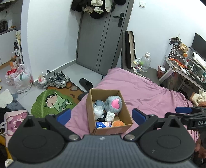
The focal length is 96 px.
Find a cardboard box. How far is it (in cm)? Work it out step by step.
Pixel: (90, 103)
Edges: (86, 112), (128, 110)
Size in pixels = √((128 - 86)² + (112 - 110)²) = 42 px
Real size ≈ 19.0 cm
Distance = focal length · real size / size in pixels = 96 · 19.0 / 42 = 43.4 cm
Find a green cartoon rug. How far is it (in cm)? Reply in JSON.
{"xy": [51, 103], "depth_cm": 98.3}
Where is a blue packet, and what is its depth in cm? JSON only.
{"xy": [103, 124], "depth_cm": 39.5}
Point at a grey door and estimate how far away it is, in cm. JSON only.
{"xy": [100, 39], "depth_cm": 136.8}
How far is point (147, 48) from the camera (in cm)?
113.6
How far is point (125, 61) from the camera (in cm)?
102.0
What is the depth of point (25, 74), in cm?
89.5
